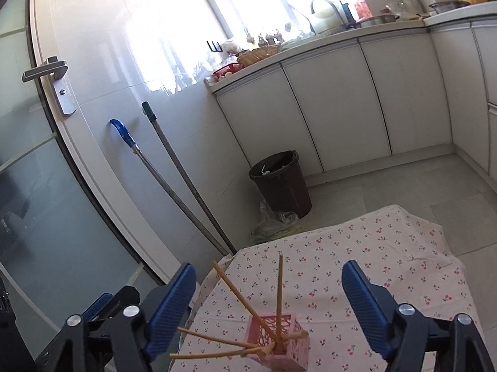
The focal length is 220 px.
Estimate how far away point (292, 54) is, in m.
0.88
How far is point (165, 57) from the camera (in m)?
0.77
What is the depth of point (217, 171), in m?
1.01
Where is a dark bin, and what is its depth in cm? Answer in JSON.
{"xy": [283, 187], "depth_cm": 102.8}
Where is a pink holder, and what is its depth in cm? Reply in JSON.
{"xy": [295, 359], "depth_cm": 27.1}
